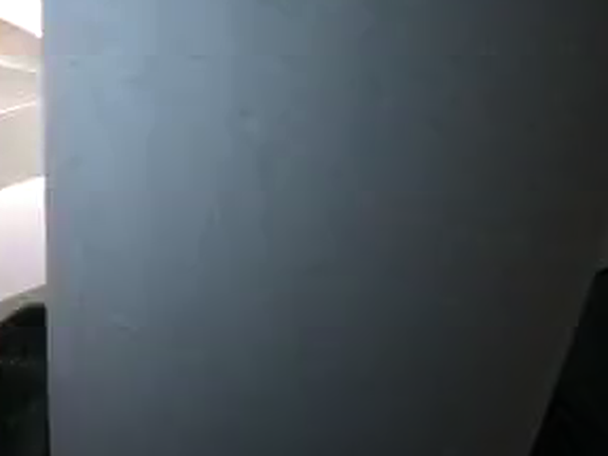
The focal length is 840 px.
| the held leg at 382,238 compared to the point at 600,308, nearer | the held leg at 382,238 |
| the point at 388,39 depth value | 4cm |
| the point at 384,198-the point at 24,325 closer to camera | the point at 384,198 |
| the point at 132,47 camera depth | 5cm |
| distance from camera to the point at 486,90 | 5cm |
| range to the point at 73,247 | 6cm |
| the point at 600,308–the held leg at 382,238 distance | 31cm |
